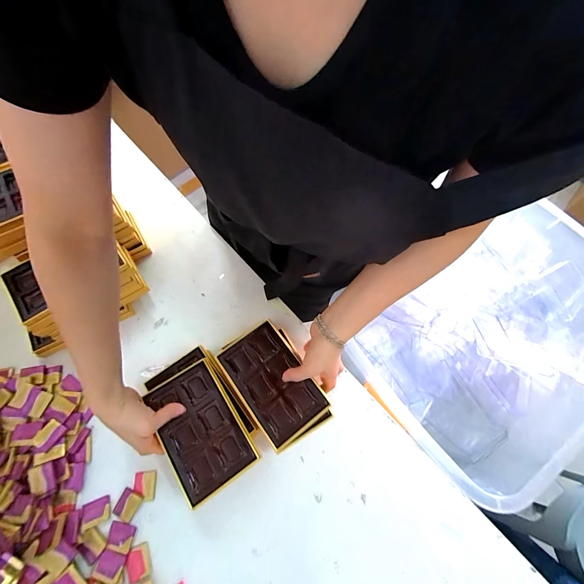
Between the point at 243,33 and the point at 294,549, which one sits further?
the point at 294,549

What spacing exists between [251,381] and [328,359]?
5.05 inches

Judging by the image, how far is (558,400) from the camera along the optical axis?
2.234ft

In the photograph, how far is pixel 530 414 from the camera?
2.330 feet

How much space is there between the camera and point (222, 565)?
1.361 ft

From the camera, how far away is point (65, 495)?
17.04 inches

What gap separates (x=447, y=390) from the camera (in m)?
0.80

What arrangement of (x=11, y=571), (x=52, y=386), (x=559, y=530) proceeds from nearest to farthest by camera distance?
1. (x=11, y=571)
2. (x=52, y=386)
3. (x=559, y=530)

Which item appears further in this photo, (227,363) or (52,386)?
(52,386)

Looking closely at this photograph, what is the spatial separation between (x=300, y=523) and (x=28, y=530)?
1.287 feet

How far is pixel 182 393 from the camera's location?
0.42 m

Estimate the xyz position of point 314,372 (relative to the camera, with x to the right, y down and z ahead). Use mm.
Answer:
(31, 110, 383)

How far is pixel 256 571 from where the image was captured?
0.41 metres

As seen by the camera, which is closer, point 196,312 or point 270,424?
point 270,424

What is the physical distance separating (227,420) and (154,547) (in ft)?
0.75

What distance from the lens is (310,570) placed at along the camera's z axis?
41.7cm

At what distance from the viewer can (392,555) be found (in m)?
0.43

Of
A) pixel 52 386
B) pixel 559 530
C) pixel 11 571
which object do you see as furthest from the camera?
pixel 559 530

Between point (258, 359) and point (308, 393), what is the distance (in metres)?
0.09

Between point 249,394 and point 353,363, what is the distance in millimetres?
236

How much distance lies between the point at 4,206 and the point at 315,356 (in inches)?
19.95

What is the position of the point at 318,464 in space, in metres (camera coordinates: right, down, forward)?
(0.044, 0.287, 0.467)

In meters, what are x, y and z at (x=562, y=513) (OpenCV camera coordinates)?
(0.728, 0.596, 0.754)
